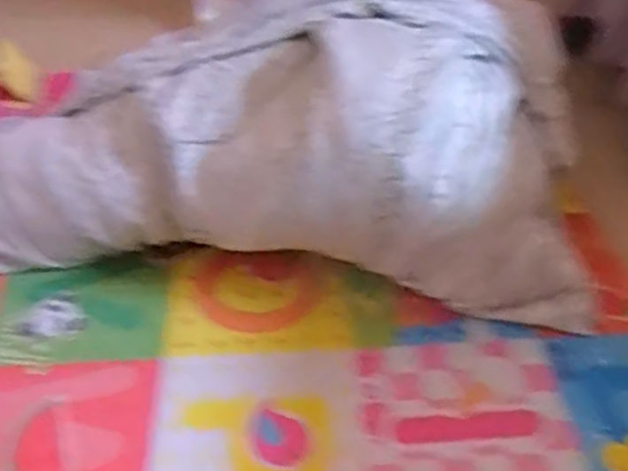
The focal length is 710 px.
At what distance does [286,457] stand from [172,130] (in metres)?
0.36

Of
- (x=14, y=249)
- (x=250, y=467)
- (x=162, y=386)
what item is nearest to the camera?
(x=250, y=467)

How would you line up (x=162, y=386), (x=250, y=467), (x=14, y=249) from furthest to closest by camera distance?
(x=14, y=249) → (x=162, y=386) → (x=250, y=467)

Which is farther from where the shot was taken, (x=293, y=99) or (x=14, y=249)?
(x=14, y=249)

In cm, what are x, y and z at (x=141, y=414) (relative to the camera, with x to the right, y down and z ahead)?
(-17.8, 18.6, 73.4)

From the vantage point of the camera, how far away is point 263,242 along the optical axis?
0.79 metres

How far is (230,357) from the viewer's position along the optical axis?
0.80 m

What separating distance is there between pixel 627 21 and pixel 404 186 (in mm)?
635

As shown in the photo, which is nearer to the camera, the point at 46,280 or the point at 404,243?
the point at 404,243

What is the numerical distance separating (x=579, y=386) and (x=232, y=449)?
37.4 centimetres

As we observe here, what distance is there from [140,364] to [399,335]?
0.30 meters

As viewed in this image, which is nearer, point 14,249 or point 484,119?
point 484,119

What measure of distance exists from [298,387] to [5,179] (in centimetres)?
43.0

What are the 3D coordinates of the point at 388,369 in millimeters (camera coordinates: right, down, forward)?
(82, 147, 777)

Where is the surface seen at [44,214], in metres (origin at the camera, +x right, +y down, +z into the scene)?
(-0.326, -0.025, 0.863)

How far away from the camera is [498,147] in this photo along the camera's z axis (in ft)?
2.36

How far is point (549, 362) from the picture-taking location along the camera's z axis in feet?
2.58

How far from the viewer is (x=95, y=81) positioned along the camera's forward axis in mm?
895

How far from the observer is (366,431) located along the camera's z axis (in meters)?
0.72

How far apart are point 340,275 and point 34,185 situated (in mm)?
381

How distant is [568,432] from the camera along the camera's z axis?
717 mm

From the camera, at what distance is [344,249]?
78.9 cm

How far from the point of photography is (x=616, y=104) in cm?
110.5
